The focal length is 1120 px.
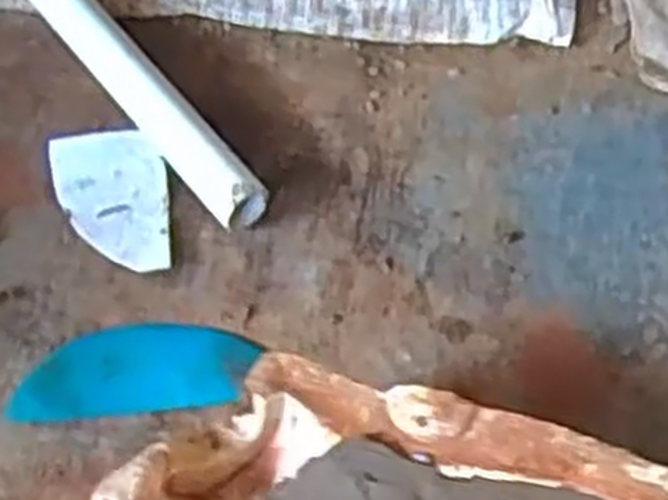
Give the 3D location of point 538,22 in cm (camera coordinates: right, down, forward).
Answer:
(10.4, -11.6, 57.8)

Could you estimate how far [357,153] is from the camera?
21.47 inches

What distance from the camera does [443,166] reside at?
543 millimetres

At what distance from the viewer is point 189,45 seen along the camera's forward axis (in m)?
0.58

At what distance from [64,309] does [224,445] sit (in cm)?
11.6

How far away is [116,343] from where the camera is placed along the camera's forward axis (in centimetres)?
49.0

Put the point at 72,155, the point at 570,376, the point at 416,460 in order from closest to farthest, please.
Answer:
the point at 416,460 → the point at 570,376 → the point at 72,155

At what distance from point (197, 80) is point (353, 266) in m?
0.13

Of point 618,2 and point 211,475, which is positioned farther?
point 618,2

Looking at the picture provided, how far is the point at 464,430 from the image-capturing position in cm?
39.8

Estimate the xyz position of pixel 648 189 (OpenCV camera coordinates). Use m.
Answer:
(0.148, -0.029, 0.539)

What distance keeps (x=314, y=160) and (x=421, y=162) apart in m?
0.05

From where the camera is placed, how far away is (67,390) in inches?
18.79

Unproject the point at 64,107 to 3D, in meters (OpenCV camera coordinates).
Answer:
(-0.134, -0.071, 0.553)

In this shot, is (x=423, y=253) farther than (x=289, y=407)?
Yes

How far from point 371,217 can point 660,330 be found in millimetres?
137

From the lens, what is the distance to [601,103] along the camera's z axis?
560 millimetres

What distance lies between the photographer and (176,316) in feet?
1.64

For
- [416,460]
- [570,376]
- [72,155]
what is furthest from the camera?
[72,155]

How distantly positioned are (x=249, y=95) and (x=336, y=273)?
11.2 centimetres

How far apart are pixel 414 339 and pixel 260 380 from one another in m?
0.10

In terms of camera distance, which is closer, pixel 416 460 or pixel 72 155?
pixel 416 460

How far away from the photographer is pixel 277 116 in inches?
21.94
